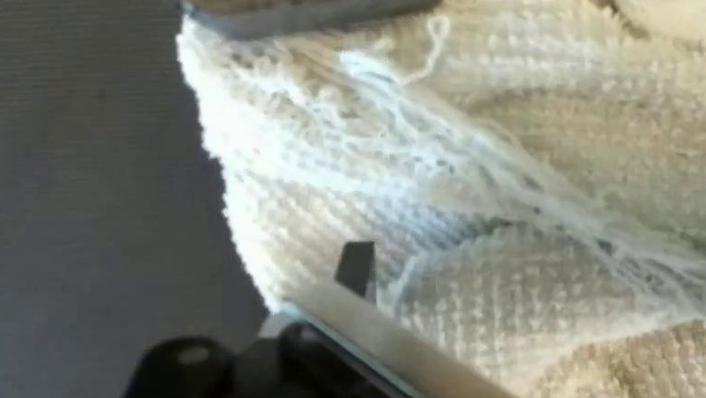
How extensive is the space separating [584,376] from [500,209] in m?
0.05

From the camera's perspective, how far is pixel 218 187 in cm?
19.8

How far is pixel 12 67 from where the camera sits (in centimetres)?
19.2

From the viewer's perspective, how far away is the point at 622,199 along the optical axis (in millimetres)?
138

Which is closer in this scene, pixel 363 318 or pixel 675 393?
pixel 363 318

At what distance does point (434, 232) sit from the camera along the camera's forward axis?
15.3cm

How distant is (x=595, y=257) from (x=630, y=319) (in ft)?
0.06

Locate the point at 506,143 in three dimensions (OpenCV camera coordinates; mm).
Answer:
(33, -12, 139)

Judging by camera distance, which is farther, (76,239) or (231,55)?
(76,239)

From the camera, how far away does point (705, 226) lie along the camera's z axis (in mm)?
135

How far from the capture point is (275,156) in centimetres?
15.6

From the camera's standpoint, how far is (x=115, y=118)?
194 millimetres

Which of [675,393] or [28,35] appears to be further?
[28,35]

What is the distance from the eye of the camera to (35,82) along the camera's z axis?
19.3 centimetres

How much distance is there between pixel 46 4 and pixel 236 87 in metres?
0.07

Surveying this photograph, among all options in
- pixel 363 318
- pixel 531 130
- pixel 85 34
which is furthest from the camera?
pixel 85 34

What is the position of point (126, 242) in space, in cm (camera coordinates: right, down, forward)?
(-6.6, 1.3, 20.9)

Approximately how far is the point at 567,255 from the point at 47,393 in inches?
7.06

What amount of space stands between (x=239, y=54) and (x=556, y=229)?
3.14 inches

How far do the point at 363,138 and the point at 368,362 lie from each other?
0.06 metres

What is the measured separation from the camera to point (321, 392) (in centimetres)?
10.6

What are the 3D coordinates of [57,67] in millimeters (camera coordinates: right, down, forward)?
(-79, -36, 191)

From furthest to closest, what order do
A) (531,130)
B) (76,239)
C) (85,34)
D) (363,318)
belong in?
(76,239) → (85,34) → (531,130) → (363,318)
